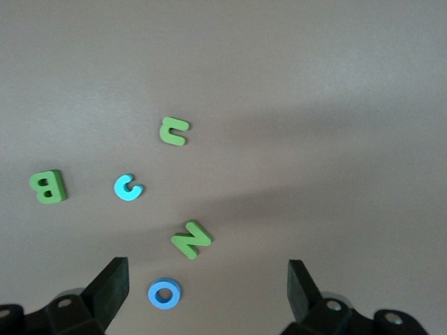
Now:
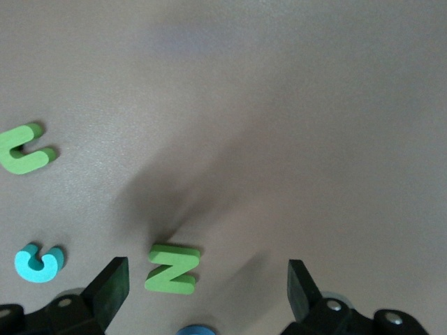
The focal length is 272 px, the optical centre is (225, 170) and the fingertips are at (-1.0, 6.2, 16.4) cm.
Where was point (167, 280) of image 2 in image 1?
[185, 243]
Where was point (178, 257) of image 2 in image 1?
[201, 234]
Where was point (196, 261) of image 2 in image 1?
[209, 242]
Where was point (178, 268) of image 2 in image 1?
[196, 240]
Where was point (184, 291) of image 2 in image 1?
[189, 255]
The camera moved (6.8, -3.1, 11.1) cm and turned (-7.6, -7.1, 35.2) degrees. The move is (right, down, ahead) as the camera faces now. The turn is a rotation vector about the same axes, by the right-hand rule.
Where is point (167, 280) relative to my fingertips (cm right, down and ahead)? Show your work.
In image 1: (185, 243)
Lens distortion: small
Corrected for the turn = (185, 243) rotated by (7.6, 7.1, -35.2) degrees = (255, 207)
Shift in x = 255 − 167 = 88 px
Pixels from centre = 255 − 225 = 30 px
Depth = (focal length × move right − pixels from centre × move ahead) ÷ shift = (272 × 6.8 − 30 × 11.1) ÷ 88 = (1849.6 − 333) ÷ 88 = 1516.6 ÷ 88 = 17.2 cm
Right of the camera = (x − centre x) × depth ÷ focal length = (167 − 225) × 17.2 ÷ 272 = -3.7 cm
Down from the camera = (y − centre y) × depth ÷ focal length = (280 − 170) × 17.2 ÷ 272 = 7.0 cm
Offset = (right, down, depth) − fingertips = (-3.7, 7.0, 17.2) − (-1.0, 6.2, 16.4) = (-2.7, 0.8, 0.8) cm
Would the fingertips close on that exact spot? maybe
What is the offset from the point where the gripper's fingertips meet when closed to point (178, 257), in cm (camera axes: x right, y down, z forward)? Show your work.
In image 1: (201, 234)
Lens distortion: small
Corrected for the turn = (201, 234) rotated by (7.6, 7.1, -35.2) degrees = (263, 191)
Shift in x = 263 − 178 = 85 px
Pixels from centre = 263 − 225 = 38 px
Depth = (focal length × move right − pixels from centre × move ahead) ÷ shift = (272 × 6.8 − 38 × 11.1) ÷ 85 = (1849.6 − 421.8) ÷ 85 = 1427.8 ÷ 85 = 16.8 cm
Right of the camera = (x − centre x) × depth ÷ focal length = (178 − 225) × 16.8 ÷ 272 = -2.9 cm
Down from the camera = (y − centre y) × depth ÷ focal length = (257 − 170) × 16.8 ÷ 272 = 5.4 cm
Offset = (right, down, depth) − fingertips = (-2.9, 5.4, 16.8) − (-1.0, 6.2, 16.4) = (-1.9, -0.8, 0.4) cm
Would the fingertips close on that exact spot? yes
